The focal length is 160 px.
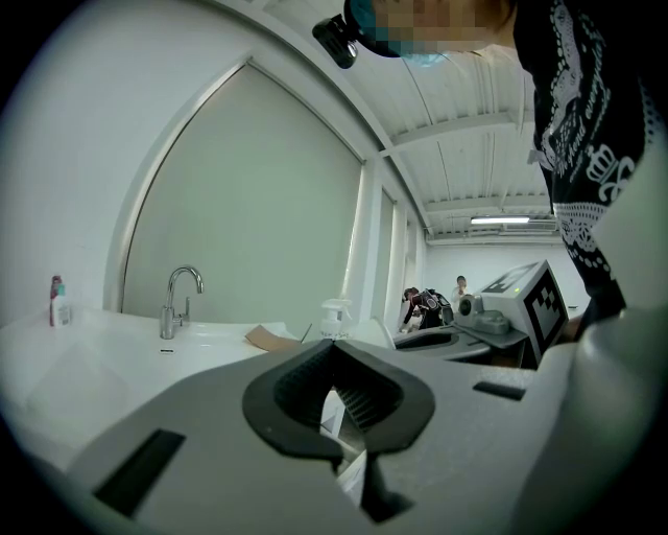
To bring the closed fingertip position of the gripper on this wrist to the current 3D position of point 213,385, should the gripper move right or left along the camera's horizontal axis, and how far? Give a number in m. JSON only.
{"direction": "left", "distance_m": 0.052}

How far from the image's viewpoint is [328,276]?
4.357 feet

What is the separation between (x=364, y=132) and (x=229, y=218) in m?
1.699

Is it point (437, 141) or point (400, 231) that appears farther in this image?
point (400, 231)

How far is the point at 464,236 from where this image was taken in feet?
10.157

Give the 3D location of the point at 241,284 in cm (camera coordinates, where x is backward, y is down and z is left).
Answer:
(-78.2, 11.7, 48.7)

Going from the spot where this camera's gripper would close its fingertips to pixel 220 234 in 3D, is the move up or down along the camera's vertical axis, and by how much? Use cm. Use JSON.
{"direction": "up", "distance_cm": 19.9}

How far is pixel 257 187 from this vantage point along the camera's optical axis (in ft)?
2.712

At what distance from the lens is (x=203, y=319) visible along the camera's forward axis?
62.0 cm

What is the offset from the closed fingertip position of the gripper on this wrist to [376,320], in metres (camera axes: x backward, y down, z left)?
(-0.043, 0.005, -0.038)

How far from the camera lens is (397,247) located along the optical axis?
2.368 meters

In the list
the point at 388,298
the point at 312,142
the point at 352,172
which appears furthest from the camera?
the point at 388,298

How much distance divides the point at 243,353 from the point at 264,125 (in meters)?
1.303

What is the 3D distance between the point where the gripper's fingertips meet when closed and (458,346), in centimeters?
10.4

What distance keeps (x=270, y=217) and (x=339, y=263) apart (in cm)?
75.2

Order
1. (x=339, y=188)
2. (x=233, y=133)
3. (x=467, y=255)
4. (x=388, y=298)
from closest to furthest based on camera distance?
1. (x=233, y=133)
2. (x=339, y=188)
3. (x=388, y=298)
4. (x=467, y=255)

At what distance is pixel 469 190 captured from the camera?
83.26 inches

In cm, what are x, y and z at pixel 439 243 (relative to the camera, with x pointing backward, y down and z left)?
(-348.9, -48.7, -275.1)

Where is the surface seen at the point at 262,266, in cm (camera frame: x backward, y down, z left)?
(-87.9, 2.2, 40.4)

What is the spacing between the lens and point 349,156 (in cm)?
154.3

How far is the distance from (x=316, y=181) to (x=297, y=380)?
134.2 centimetres

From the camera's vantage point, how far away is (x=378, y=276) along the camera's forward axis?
207.9 centimetres

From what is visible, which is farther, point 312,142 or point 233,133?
point 312,142

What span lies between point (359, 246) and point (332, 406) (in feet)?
4.538

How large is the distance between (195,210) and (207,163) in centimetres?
26.1

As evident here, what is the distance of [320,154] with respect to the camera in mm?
1215
